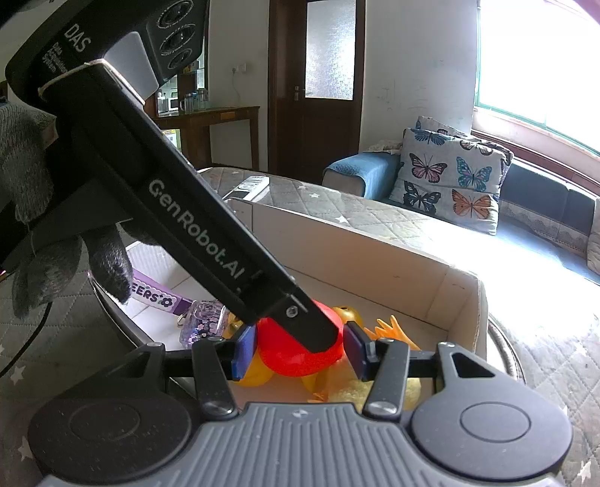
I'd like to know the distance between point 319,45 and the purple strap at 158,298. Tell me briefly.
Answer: Looks like 2.542 m.
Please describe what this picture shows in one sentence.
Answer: A black gripper held by a gloved hand is positioned at an open box of small colorful items on a quilted surface, with a blue sofa, a door and a bright window in the background.
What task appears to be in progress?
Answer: Handling small items in a box
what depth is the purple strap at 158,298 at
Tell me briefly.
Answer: It's 0.210 m away.
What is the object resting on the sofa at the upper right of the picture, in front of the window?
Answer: It is a white cushion decorated with butterflies.
